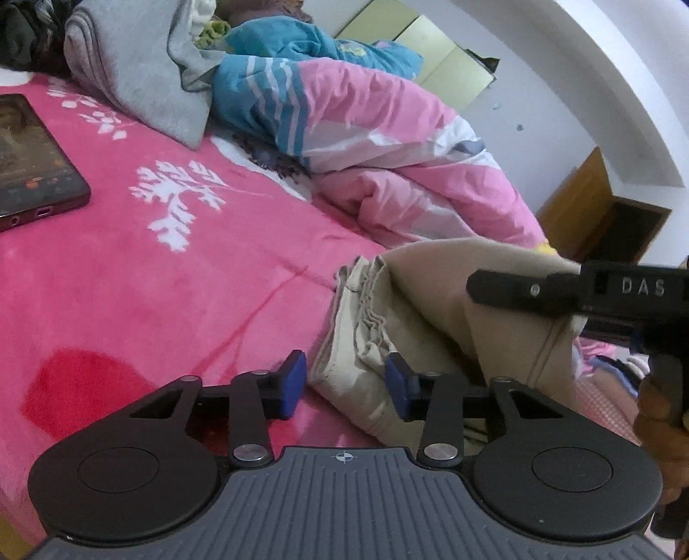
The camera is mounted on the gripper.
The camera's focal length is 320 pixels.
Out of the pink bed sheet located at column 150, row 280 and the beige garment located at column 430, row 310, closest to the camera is the pink bed sheet.
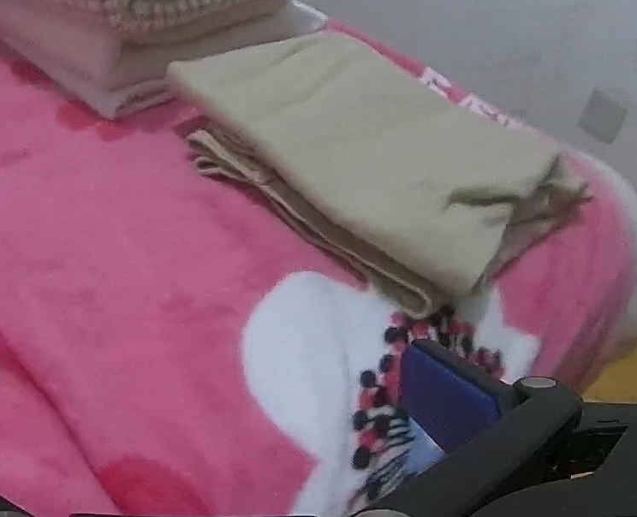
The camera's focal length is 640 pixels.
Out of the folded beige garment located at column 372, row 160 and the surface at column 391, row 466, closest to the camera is the surface at column 391, row 466.
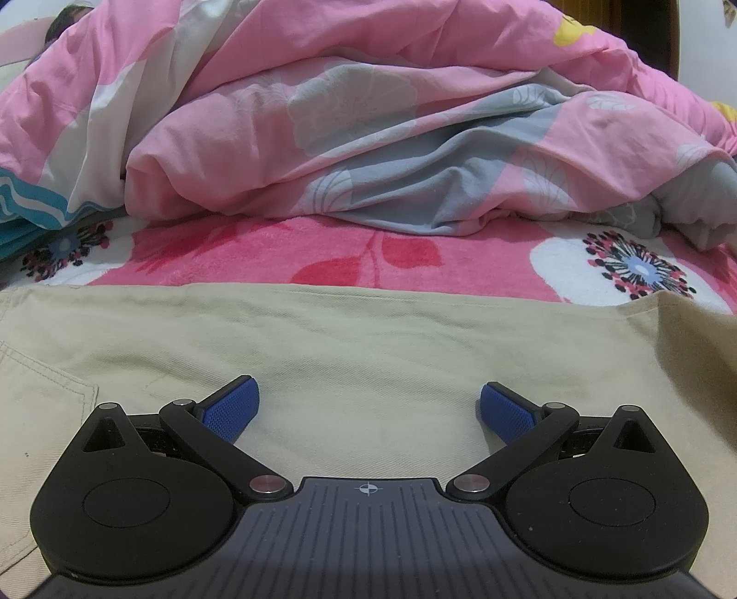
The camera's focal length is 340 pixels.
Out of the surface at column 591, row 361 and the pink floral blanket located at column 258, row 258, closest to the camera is the surface at column 591, row 361.
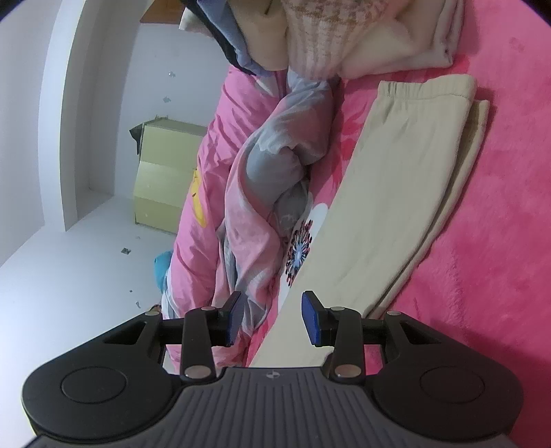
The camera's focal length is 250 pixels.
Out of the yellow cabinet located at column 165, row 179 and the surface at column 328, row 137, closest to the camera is the surface at column 328, row 137.
